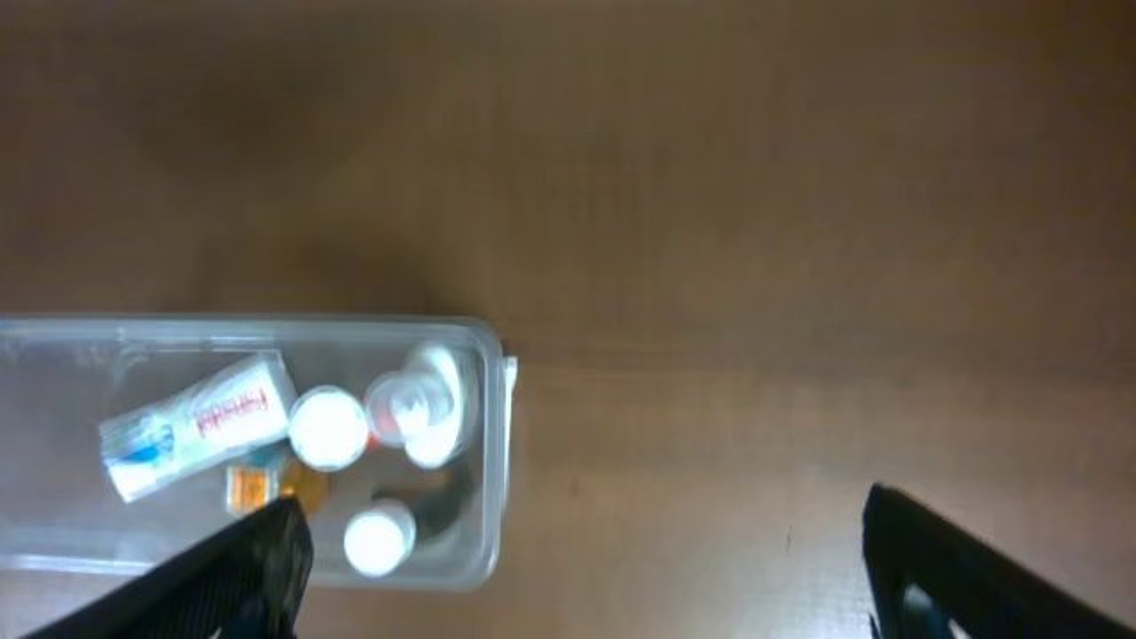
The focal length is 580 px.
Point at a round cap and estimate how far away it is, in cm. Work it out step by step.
Location: (329, 432)
Opposite edges: (329, 387), (329, 471)
Size in pixels = 471 - 387 = 84 px
True size: about 3.7 cm
Depth = focal length * true size / size in pixels = 580 * 3.7 / 84 = 25.5 cm
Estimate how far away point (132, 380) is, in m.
0.411
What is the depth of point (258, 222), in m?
0.411
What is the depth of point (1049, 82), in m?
0.374
